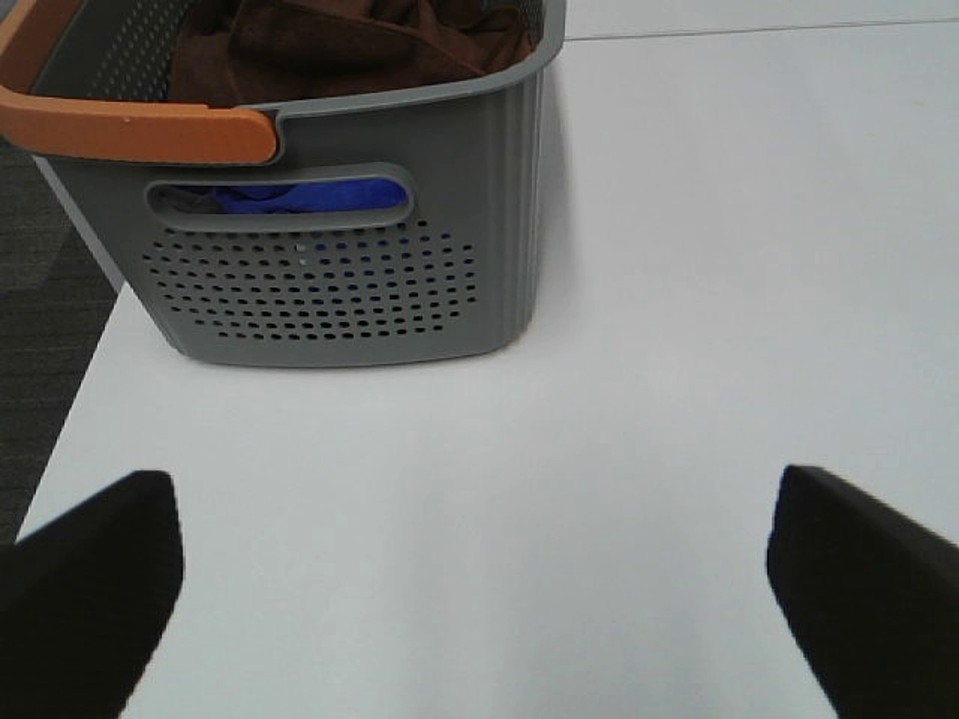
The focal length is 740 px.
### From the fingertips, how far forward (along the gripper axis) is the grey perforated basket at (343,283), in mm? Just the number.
267

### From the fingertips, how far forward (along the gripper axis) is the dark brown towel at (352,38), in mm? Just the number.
393

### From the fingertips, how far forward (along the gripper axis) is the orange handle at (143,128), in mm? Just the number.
210

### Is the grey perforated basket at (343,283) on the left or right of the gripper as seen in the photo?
left

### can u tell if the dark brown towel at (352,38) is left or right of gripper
left

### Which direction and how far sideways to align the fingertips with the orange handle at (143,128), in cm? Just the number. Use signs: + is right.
-13.1

